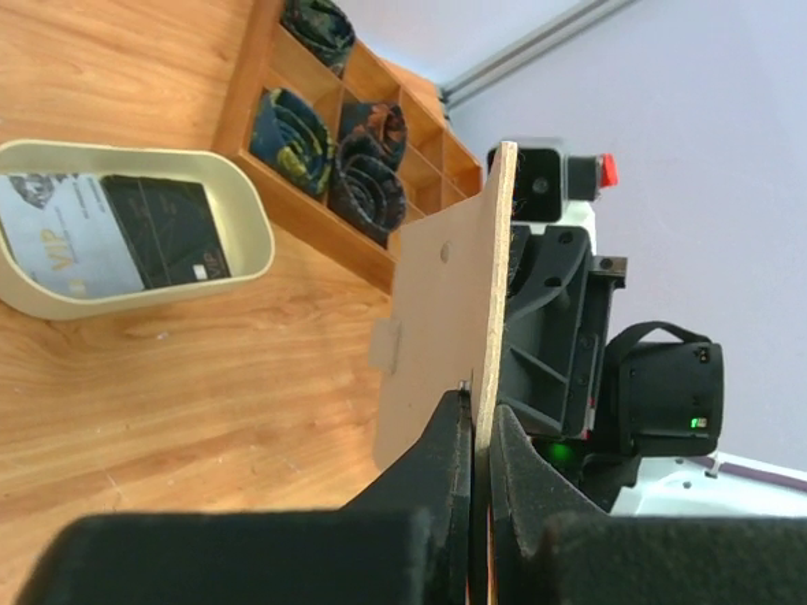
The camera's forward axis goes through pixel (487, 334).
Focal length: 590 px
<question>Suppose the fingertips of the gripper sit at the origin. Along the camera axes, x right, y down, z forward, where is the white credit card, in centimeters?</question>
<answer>(-27.1, -8.7, 22.2)</answer>
